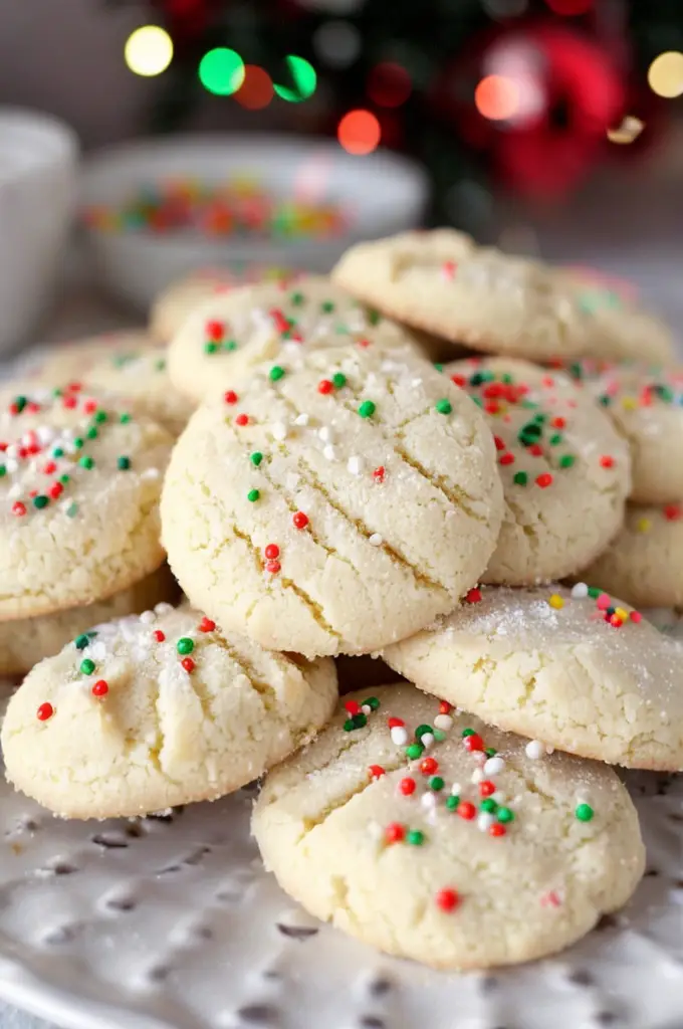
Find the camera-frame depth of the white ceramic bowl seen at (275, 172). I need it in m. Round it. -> 0.48
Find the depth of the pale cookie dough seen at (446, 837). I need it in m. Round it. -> 0.25
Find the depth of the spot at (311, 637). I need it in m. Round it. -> 0.26
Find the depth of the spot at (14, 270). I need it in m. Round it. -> 0.41
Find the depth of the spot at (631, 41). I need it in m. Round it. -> 0.48
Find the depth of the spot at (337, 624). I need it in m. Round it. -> 0.26
